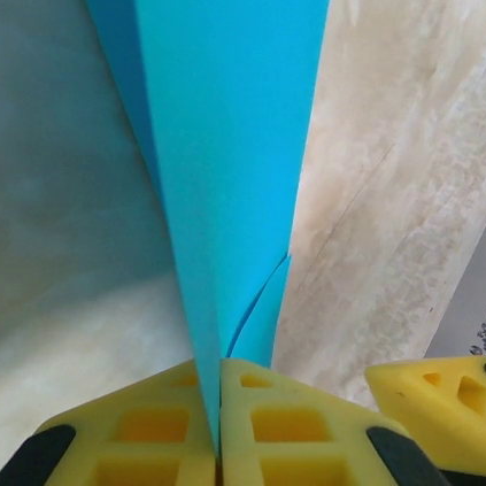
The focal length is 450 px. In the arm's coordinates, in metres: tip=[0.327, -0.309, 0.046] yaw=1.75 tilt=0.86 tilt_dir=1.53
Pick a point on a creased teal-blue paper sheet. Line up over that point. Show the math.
Creased teal-blue paper sheet: at (208, 20)
Going straight down, the gripper lands at: (127, 306)
Offset right in the picture ≈ 0.028 m
Offset up in the picture ≈ 0.062 m
Picture right, in the arm's axes = (cos(yaw), sin(yaw)) = (cos(1.75), sin(1.75)) = (-0.178, 0.984)
Picture up, in the arm's axes = (-sin(yaw), cos(yaw)) = (-0.984, -0.178)
Move = offset right · picture right + offset up · picture up = 0.028 · (-0.178, 0.984) + 0.062 · (-0.984, -0.178) = (-0.066, 0.017) m
Goal = tip + move = (0.327, -0.309) + (-0.066, 0.017) = (0.261, -0.292) m
Distance to move = √((-0.066)² + 0.017²) = 0.068 m
Lined up before moving (within 0.02 m)? 0.068 ≥ 0.02, so no
